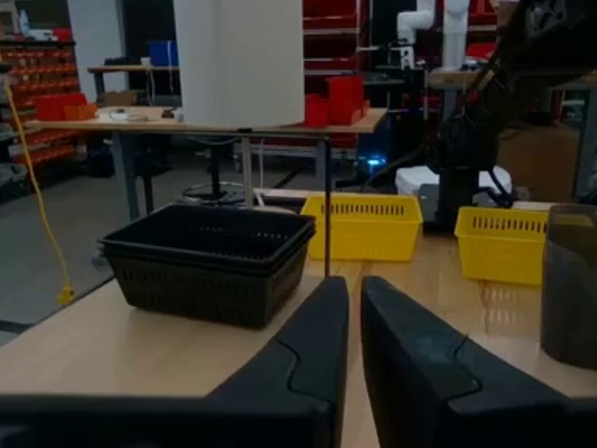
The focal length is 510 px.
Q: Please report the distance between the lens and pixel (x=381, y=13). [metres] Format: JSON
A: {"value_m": 3.939}
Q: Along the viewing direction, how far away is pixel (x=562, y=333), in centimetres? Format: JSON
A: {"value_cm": 42.5}
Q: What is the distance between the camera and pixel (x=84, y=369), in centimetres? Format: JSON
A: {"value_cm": 37.2}
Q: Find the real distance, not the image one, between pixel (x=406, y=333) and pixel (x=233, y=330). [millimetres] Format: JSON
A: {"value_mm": 394}
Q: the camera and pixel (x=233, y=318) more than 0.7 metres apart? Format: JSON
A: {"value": false}
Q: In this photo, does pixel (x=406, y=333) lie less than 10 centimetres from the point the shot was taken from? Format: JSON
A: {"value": true}
